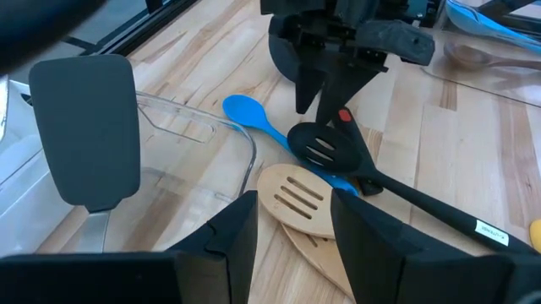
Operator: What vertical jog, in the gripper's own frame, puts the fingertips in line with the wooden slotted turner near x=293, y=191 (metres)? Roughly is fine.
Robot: down: 0.07m
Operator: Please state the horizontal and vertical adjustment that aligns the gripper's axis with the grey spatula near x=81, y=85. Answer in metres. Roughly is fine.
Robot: left: 0.16m, up: 0.03m
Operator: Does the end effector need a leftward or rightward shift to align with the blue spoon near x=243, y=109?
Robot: left
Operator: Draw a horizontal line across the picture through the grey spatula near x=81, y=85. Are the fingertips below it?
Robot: yes
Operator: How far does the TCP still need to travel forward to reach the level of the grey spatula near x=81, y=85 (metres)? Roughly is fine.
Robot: 0.12m
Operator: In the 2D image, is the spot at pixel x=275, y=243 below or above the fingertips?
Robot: below
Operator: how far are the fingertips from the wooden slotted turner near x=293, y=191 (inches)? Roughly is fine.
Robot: 7in
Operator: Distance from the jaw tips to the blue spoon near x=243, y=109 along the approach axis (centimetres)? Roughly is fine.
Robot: 25cm
